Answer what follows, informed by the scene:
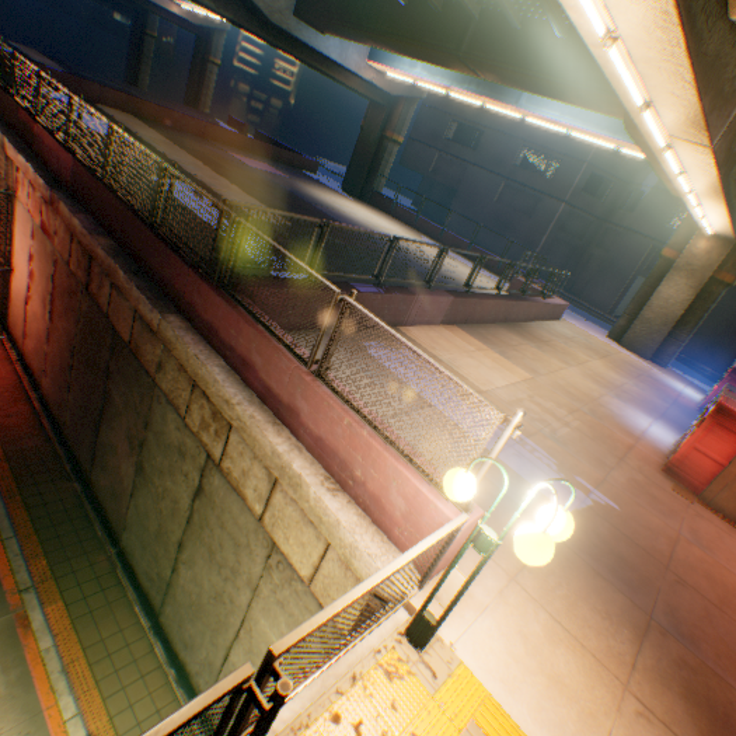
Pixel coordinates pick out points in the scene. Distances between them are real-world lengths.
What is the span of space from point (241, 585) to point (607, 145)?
21.4 metres

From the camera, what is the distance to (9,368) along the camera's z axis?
1421 cm

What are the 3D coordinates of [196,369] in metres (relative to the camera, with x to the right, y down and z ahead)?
(-2.69, 0.02, 7.10)

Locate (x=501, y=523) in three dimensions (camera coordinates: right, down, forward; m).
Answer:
(1.92, 2.24, 6.46)

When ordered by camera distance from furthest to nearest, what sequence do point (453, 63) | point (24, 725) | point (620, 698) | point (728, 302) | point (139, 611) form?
point (728, 302) > point (453, 63) > point (139, 611) > point (24, 725) > point (620, 698)

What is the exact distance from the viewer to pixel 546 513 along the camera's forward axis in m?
3.52

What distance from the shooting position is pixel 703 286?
20.3 m

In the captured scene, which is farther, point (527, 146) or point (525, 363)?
point (527, 146)

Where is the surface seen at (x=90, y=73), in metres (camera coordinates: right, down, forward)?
(-22.44, -23.80, 36.28)

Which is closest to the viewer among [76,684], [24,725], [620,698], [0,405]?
[620,698]

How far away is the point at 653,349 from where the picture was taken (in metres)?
21.5

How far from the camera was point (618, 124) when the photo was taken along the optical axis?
17785mm

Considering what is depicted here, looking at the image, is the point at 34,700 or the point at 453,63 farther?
the point at 453,63

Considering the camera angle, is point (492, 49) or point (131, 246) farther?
point (492, 49)

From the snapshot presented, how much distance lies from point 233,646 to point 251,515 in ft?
8.38

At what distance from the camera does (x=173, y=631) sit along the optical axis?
29.5 ft

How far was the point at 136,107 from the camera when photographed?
85.1ft

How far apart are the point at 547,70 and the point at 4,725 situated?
2055 cm

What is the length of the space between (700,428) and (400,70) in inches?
920

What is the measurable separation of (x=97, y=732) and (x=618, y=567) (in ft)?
29.5

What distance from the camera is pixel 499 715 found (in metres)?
4.06

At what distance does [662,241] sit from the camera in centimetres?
3016

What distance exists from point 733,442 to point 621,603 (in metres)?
5.88
